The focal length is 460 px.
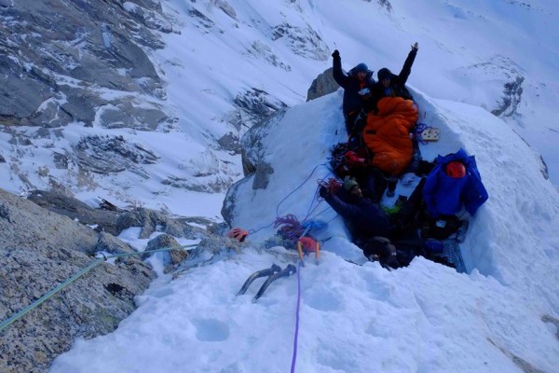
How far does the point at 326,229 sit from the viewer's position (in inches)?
193

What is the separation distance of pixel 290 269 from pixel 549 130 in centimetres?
4082

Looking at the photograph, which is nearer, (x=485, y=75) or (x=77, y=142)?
(x=77, y=142)

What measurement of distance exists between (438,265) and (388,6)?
50237 mm

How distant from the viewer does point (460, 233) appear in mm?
5148

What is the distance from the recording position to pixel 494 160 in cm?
598

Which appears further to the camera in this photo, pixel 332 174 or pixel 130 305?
pixel 332 174

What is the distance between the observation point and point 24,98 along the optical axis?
16.6 metres

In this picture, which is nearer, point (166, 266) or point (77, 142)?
point (166, 266)

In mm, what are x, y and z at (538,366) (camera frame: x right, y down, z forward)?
(1774, 1226, 3158)

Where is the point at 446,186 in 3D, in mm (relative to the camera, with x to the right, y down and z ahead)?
(1792, -5, 4949)

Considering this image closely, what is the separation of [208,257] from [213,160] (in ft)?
51.5

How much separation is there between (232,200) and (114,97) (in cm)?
1366

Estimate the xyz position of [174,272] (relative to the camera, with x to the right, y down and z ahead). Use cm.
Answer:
(-75, 62, 331)

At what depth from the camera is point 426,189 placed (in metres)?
5.06

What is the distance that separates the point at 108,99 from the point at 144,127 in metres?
1.83

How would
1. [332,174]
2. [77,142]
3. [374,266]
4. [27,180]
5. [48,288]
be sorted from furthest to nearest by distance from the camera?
[77,142], [27,180], [332,174], [374,266], [48,288]

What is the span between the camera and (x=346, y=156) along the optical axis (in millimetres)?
5812

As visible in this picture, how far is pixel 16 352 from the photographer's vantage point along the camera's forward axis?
7.02 ft

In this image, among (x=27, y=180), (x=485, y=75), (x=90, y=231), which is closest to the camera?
(x=90, y=231)

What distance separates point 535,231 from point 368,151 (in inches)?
88.2

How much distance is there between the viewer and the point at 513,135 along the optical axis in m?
7.43

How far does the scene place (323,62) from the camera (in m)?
34.5
